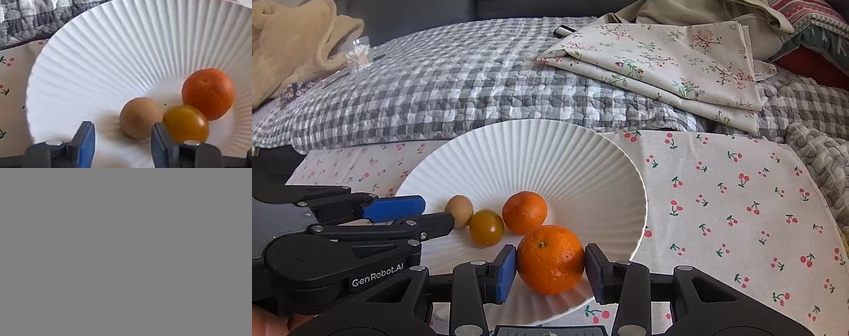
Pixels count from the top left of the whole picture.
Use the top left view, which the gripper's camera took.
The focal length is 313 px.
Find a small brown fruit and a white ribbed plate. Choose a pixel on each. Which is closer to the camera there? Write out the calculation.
Small brown fruit: at (140, 117), depth ≈ 18.5 cm
White ribbed plate: at (126, 42), depth ≈ 24.6 cm
Comparison: 18.5 < 24.6
Closer: small brown fruit
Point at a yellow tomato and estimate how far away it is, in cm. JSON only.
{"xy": [185, 122], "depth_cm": 18.3}
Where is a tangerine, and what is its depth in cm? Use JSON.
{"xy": [207, 93], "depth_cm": 19.7}
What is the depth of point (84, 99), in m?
0.203
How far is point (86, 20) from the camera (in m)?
0.244
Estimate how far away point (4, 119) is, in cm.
21.4
